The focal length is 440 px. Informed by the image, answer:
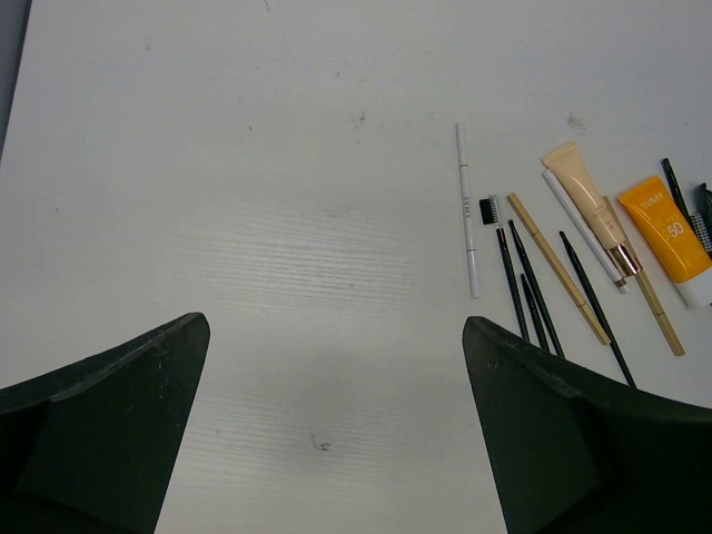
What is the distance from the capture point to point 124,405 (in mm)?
96

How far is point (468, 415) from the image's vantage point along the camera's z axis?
0.354 meters

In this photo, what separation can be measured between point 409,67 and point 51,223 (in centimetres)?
32.6

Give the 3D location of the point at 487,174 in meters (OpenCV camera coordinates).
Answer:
(0.118, -0.086, 0.376)

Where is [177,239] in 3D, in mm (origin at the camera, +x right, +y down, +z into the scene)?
(-141, -28, 351)

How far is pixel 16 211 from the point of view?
344mm

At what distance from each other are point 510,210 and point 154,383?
0.334 meters

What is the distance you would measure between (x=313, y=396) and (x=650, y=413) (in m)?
0.302

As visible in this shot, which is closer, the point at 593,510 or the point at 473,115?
the point at 593,510

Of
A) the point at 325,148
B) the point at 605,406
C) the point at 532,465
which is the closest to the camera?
the point at 605,406

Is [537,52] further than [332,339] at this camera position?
Yes

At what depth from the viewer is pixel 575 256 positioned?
0.372 metres

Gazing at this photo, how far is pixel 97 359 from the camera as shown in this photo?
10.0 centimetres

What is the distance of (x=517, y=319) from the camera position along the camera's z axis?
36.5cm

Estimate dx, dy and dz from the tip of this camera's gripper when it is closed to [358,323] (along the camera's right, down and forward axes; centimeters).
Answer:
(1.1, 2.3, 20.6)

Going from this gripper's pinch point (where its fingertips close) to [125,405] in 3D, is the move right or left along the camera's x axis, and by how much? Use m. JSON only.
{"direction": "left", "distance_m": 0.045}

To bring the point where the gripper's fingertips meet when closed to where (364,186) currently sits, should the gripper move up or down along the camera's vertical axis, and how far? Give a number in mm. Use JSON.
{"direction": "up", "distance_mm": 90}

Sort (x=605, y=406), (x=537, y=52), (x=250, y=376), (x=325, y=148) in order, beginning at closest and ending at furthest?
(x=605, y=406)
(x=250, y=376)
(x=325, y=148)
(x=537, y=52)

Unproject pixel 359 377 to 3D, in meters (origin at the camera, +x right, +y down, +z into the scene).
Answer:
(0.007, 0.084, 0.351)

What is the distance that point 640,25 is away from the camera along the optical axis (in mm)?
401

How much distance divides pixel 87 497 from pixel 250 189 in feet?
0.983

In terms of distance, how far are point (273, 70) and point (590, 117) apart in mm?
285

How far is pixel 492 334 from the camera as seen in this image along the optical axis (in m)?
0.123

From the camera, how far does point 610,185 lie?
383 mm

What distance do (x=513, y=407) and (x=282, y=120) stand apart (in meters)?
0.323

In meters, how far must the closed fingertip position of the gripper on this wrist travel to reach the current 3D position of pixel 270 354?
0.212

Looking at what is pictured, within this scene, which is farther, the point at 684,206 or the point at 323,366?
the point at 684,206
